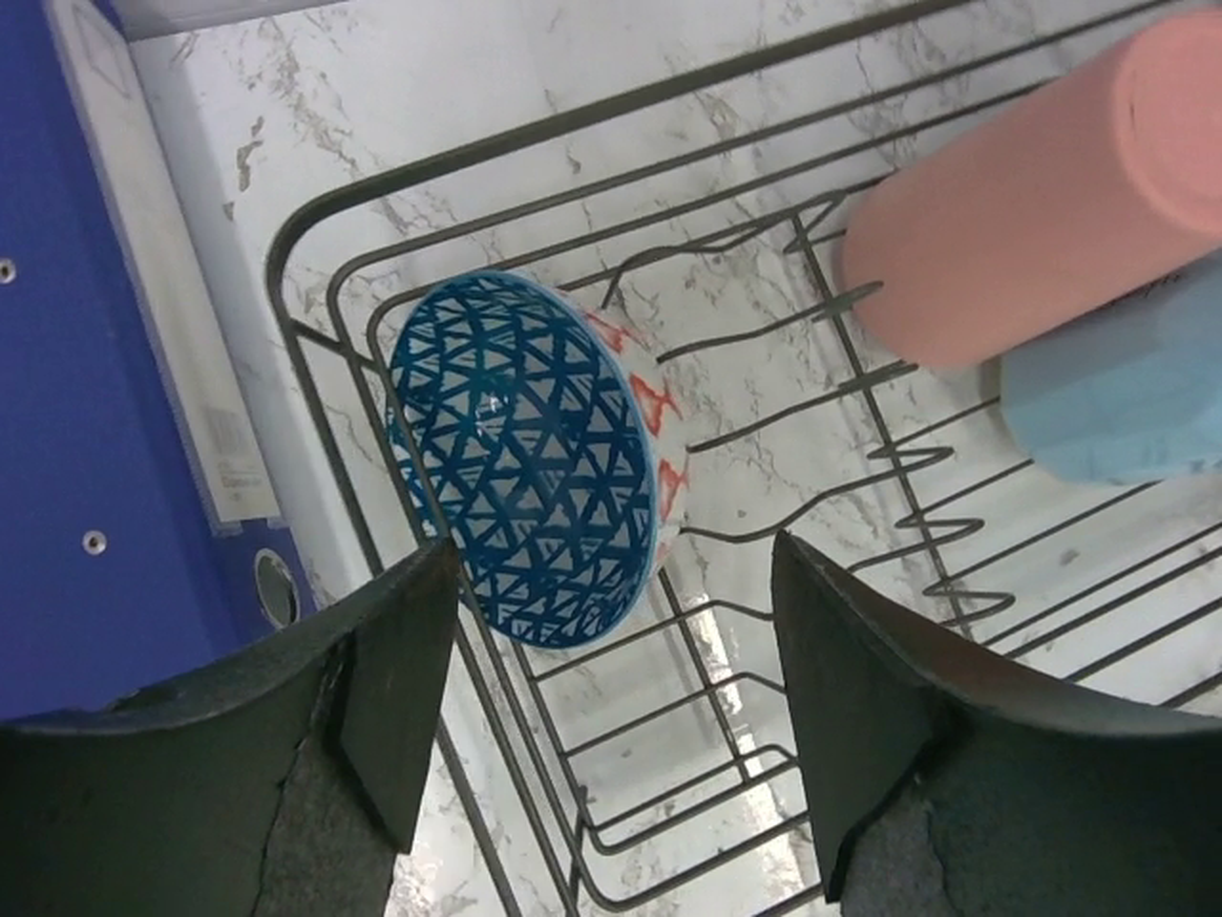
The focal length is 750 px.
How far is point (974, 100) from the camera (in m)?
0.35
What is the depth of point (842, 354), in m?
0.33
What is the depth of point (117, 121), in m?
0.25
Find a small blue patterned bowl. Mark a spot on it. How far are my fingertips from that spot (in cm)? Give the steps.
Where the fingertips would meet: at (613, 555), depth ≈ 14.9 cm
Small blue patterned bowl: at (526, 461), depth ≈ 28.2 cm
Forward = object depth − fingertip depth = 28.2 − 14.9 = 13.3 cm
Right of the fingertips ≈ -3.4 cm
Down from the fingertips ≈ -1.9 cm
Straight-line distance = √(forward² + right² + down²) = √(13.3² + (-3.4)² + (-1.9)²) = 13.9 cm
